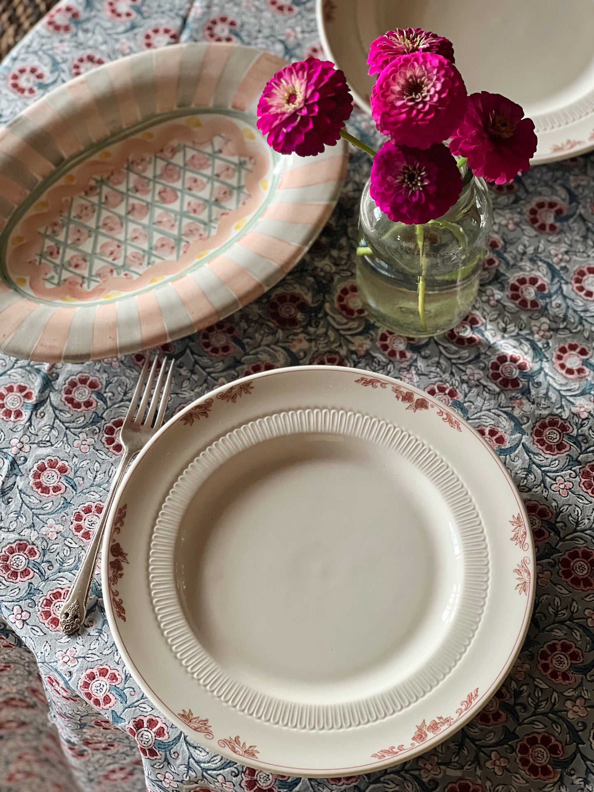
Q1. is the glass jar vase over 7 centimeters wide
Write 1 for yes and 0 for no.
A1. 1

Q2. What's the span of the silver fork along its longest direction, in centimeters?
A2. 18.6

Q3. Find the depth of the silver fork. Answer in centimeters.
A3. 66.1

